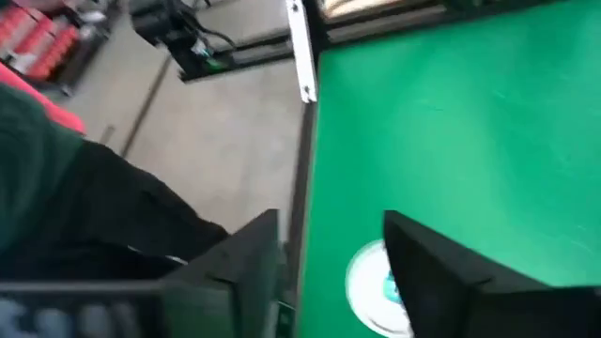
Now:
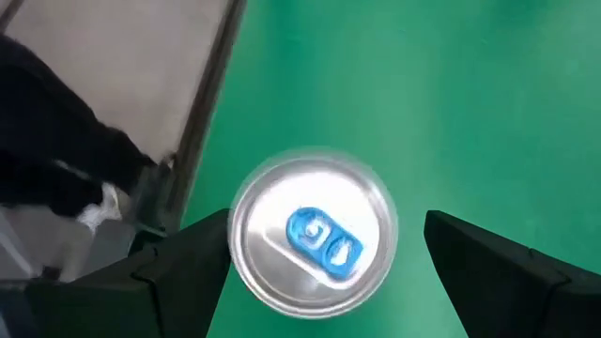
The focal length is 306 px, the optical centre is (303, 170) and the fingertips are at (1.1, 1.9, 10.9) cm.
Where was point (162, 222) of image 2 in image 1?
[287, 298]
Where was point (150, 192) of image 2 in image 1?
[278, 276]
